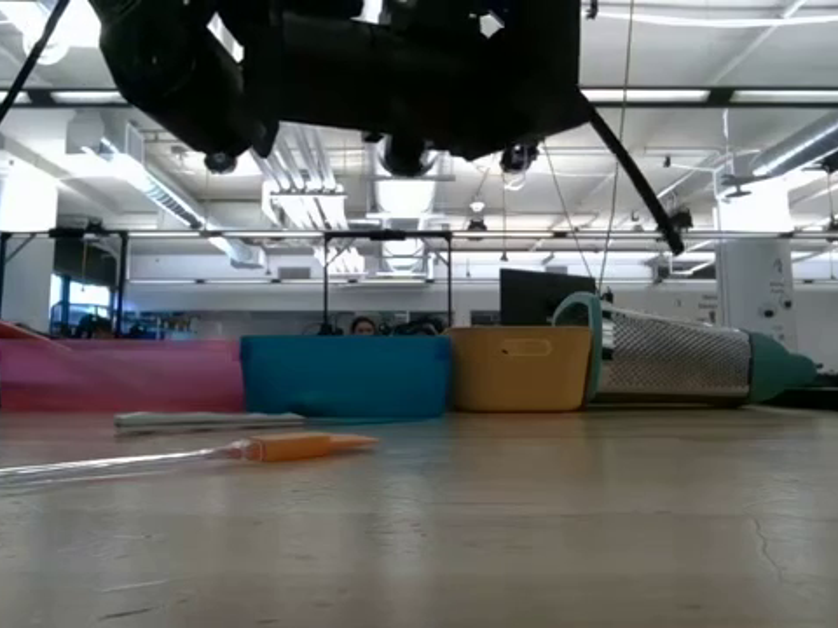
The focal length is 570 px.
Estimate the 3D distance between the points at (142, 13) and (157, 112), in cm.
4.9
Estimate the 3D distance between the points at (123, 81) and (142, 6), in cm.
4.1
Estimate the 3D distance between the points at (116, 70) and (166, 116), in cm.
3.1
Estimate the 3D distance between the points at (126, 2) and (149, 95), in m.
0.05
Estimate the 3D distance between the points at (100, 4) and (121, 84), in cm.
6.2
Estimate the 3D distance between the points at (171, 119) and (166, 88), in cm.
2.2
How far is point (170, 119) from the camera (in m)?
0.31
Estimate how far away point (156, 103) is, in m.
0.29
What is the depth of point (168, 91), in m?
0.29
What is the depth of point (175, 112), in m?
0.30
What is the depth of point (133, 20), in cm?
29.5
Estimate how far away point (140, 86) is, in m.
0.29
